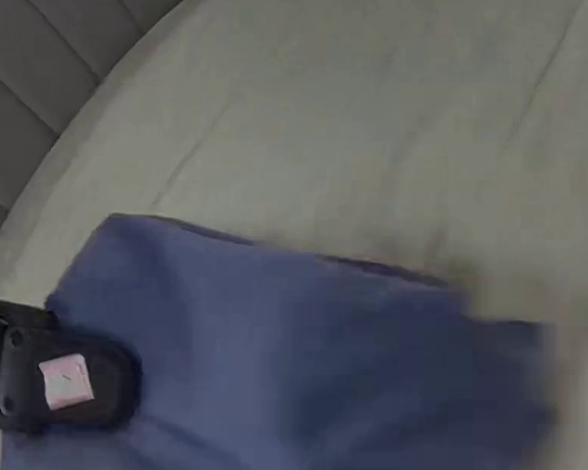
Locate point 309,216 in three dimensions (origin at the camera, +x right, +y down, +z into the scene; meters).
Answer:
(0.009, -0.011, 0.255)

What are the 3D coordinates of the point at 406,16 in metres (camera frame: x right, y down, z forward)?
(0.087, -0.197, 0.350)

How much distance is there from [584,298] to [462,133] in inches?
4.84

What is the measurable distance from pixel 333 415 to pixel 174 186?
0.278 metres

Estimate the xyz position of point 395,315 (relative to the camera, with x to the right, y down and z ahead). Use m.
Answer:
(0.031, 0.024, 0.128)

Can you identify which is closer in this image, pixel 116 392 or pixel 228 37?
pixel 116 392

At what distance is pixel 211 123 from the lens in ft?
1.300

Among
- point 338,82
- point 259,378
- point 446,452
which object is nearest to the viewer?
point 446,452

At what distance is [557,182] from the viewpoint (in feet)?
0.602

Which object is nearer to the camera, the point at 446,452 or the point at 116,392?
the point at 446,452

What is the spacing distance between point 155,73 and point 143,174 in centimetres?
27.3

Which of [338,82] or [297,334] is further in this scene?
[338,82]

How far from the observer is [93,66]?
82.4cm

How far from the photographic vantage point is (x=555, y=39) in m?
0.247

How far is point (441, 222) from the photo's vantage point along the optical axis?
20.5 cm

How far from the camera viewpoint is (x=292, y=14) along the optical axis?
0.476m

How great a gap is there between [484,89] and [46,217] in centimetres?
53.4

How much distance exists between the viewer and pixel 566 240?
0.165 metres

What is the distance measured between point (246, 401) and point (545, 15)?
1.076 feet

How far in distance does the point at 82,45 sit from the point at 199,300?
0.852m

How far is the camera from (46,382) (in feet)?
0.536

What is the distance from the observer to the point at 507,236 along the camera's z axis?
0.182 metres

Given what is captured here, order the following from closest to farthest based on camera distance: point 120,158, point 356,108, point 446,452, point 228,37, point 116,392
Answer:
point 446,452, point 116,392, point 356,108, point 120,158, point 228,37
